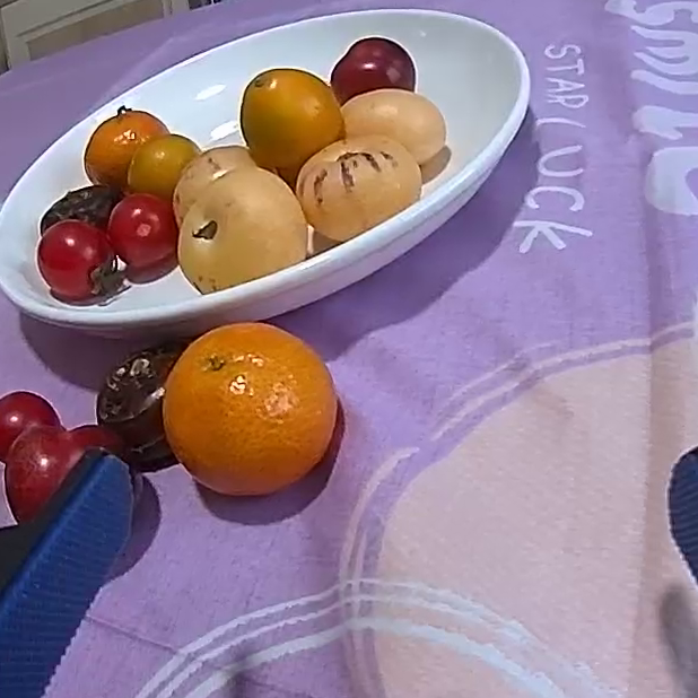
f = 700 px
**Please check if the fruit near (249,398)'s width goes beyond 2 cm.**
yep

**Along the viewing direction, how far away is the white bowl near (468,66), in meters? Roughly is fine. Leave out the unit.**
0.32

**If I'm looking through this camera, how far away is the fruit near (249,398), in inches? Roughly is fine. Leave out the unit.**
7

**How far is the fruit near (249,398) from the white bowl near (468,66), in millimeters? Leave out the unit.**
211

